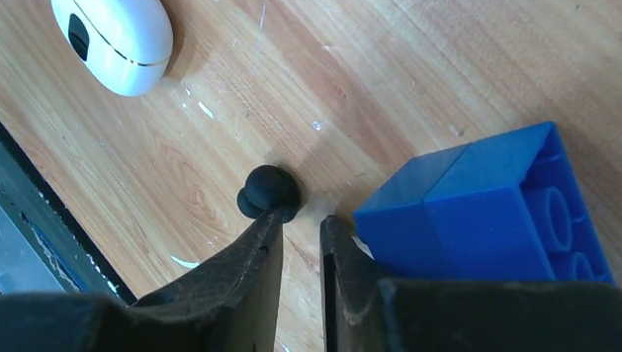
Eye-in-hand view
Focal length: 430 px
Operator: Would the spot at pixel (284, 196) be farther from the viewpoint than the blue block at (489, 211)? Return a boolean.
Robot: true
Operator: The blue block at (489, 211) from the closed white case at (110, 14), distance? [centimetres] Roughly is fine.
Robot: Roughly 13 centimetres.
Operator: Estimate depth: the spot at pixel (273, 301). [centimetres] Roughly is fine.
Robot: Roughly 14 centimetres.
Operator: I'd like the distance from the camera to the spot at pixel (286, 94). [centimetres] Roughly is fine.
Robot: Around 14 centimetres.
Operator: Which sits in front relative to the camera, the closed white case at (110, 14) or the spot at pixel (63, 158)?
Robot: That's the closed white case at (110, 14).
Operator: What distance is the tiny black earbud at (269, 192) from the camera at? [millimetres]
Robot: 148 millimetres from the camera.
